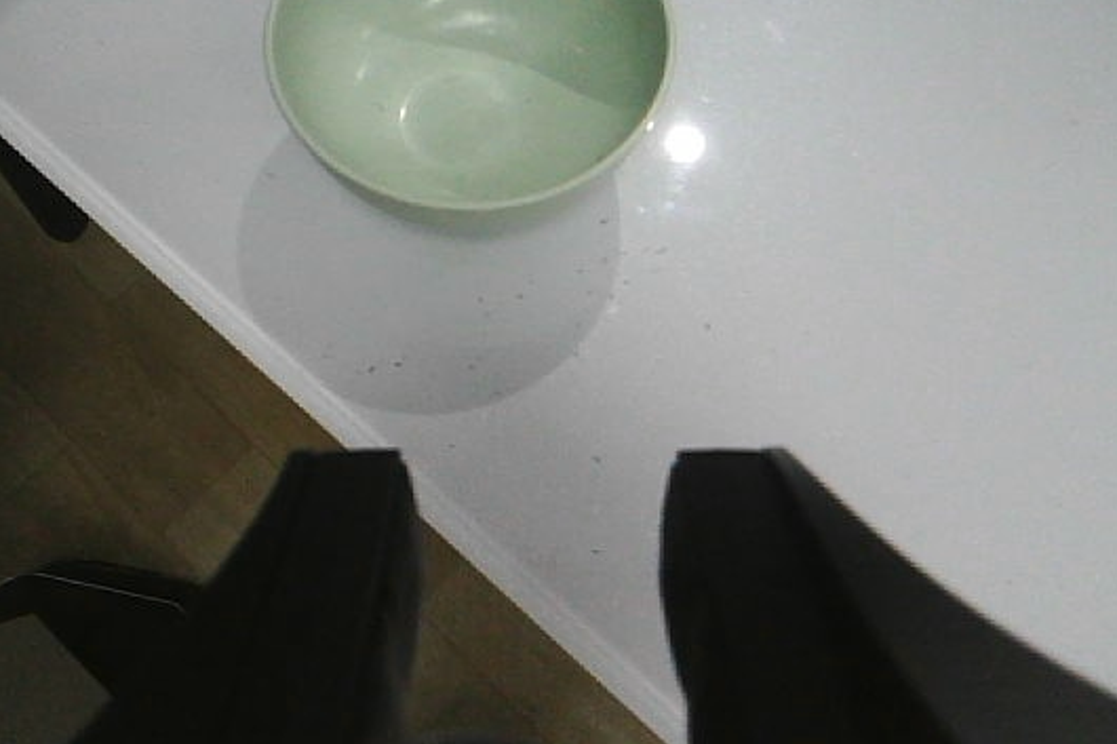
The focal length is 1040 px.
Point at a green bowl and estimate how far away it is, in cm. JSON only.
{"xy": [468, 32], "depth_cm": 39.0}
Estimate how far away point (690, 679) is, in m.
0.095
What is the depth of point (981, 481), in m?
0.339
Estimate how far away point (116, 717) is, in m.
0.074
